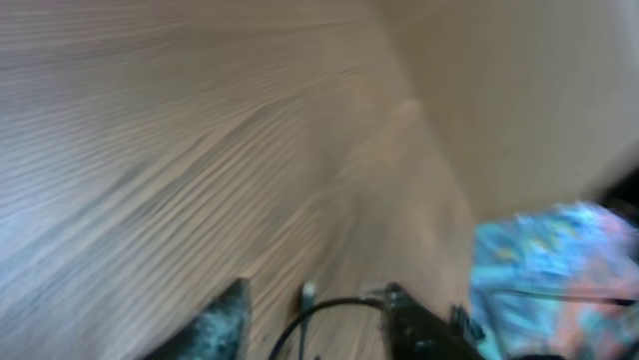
The left-right offset of the small plug at pixel column 307, row 293 with respect to the end effector is 0.014m left.
The approach depth from the fingertips to the small plug at pixel column 307, row 293 is about 0.182m.
